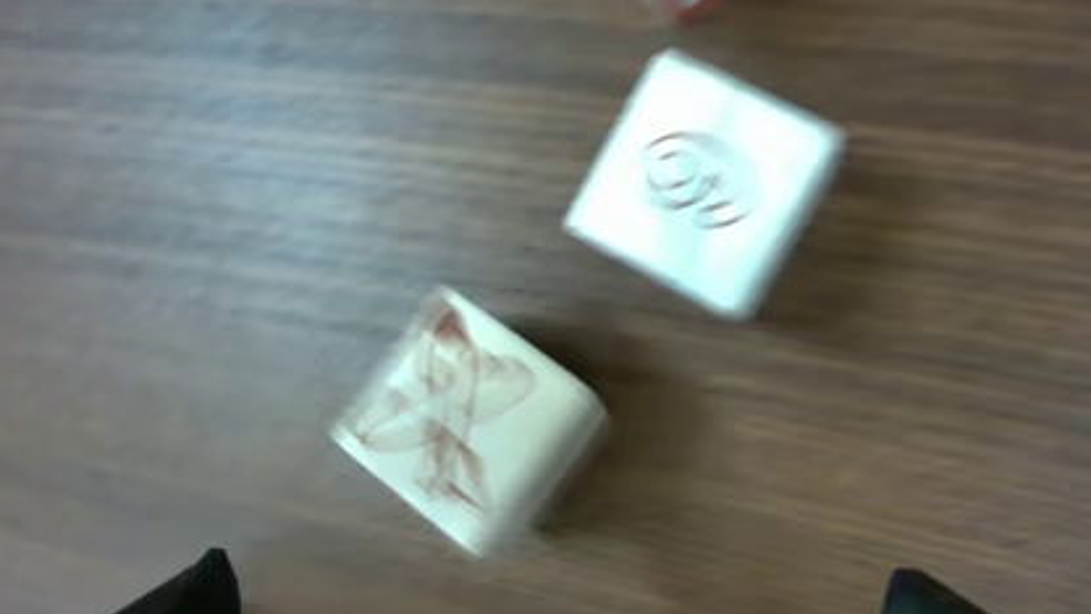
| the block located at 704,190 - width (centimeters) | 3 |
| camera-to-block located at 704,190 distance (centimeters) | 12 |
